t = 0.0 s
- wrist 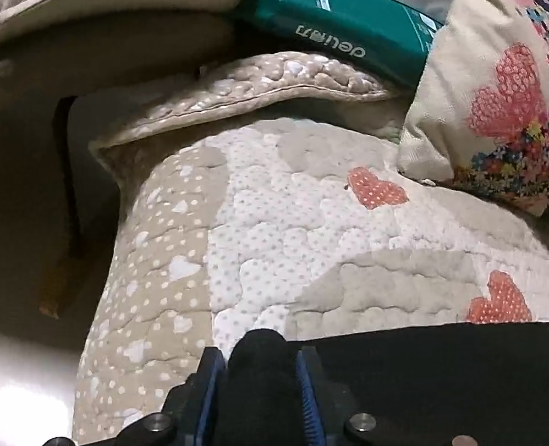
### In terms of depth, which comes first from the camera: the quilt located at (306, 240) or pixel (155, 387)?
Pixel (155, 387).

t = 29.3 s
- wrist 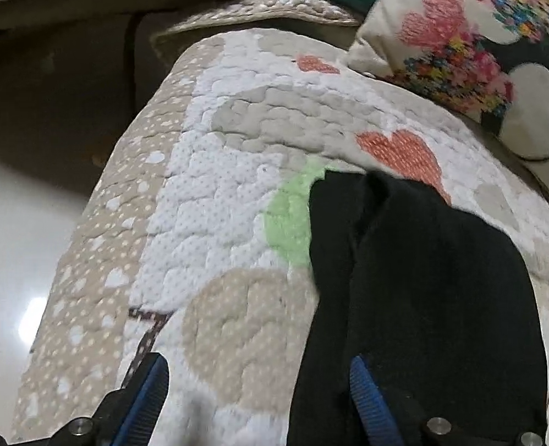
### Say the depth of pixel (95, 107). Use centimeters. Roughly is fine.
67 cm.

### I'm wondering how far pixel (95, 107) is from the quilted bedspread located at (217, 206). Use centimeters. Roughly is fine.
65 cm.

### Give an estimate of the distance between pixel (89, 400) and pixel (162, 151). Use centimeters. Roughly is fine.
17 cm.

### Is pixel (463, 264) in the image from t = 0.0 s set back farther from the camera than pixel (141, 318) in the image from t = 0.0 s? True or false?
True.

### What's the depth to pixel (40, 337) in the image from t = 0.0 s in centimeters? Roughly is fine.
38 cm.

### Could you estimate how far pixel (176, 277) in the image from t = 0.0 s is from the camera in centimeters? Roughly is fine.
15 cm.

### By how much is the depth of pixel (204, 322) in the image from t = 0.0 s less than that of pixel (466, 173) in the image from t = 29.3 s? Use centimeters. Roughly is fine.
18 cm.

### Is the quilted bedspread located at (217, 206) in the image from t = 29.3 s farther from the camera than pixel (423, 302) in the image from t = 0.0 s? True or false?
True.

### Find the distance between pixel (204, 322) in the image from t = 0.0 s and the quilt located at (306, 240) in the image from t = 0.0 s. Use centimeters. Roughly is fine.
6 cm.

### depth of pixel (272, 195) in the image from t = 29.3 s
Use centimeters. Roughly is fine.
22 cm.

